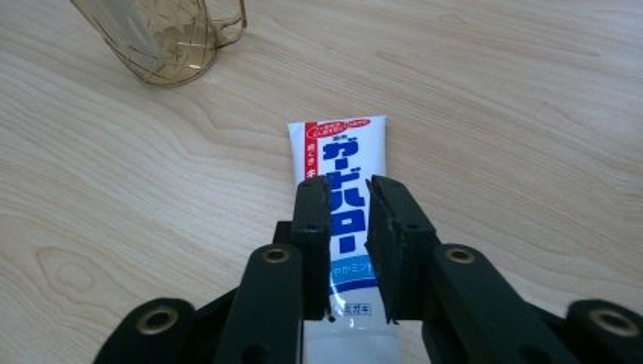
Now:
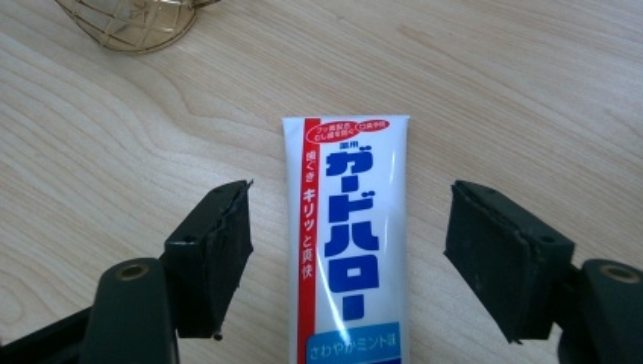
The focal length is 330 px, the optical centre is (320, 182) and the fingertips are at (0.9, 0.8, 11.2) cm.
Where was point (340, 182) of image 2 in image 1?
[334, 163]
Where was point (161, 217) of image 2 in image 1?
[196, 205]
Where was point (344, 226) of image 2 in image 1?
[338, 192]
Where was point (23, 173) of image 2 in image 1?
[87, 180]
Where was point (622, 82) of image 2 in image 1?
[555, 81]
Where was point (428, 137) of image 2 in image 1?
[403, 132]
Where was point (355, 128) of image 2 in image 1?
[344, 125]
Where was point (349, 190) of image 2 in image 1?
[341, 168]
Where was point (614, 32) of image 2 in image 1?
[546, 44]
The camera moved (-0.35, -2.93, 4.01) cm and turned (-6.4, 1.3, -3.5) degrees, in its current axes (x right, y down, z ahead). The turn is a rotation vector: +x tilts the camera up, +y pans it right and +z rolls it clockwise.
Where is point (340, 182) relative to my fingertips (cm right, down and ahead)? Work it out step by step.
In image 1: (334, 163)
Lens distortion: small
Corrected for the turn = (334, 163) rotated by (6.4, -1.3, 3.5) degrees = (329, 126)
Disparity in y = 126 - 182 = -56 px
Pixels from centre = 126 - 182 = -56 px
Depth = (focal length * move down - pixels from centre * move ahead) / disparity = (330 * (-2.93) - (-56) * 4.01) / (-56) = (-966.9 - (-224.56)) / (-56) = -742.34 / (-56) = 13.3 cm
Right of the camera = (x - centre x) * depth / focal length = (340 - 320) * 13.3 / 330 = 0.8 cm
Down from the camera = (y - centre y) * depth / focal length = (182 - 182) * 13.3 / 330 = 0.0 cm
Offset = (right, down, depth) - fingertips = (0.8, 0.0, 13.3) - (0.9, 0.8, 11.2) = (-0.1, -0.8, 2.1) cm
Between the fingers? no
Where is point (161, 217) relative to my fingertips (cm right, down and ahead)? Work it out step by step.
In image 1: (196, 205)
Lens distortion: small
Corrected for the turn = (196, 205) rotated by (6.4, -1.3, 3.5) degrees = (187, 160)
Disparity in y = 160 - 217 = -57 px
Pixels from centre = 160 - 182 = -22 px
Depth = (focal length * move down - pixels from centre * move ahead) / disparity = (330 * (-2.93) - (-22) * 4.01) / (-57) = (-966.9 - (-88.22)) / (-57) = -878.68 / (-57) = 15.4 cm
Right of the camera = (x - centre x) * depth / focal length = (161 - 320) * 15.4 / 330 = -7.4 cm
Down from the camera = (y - centre y) * depth / focal length = (217 - 182) * 15.4 / 330 = 1.6 cm
Offset = (right, down, depth) - fingertips = (-7.4, 1.6, 15.4) - (0.9, 0.8, 11.2) = (-8.3, 0.8, 4.2) cm
Between the fingers? no
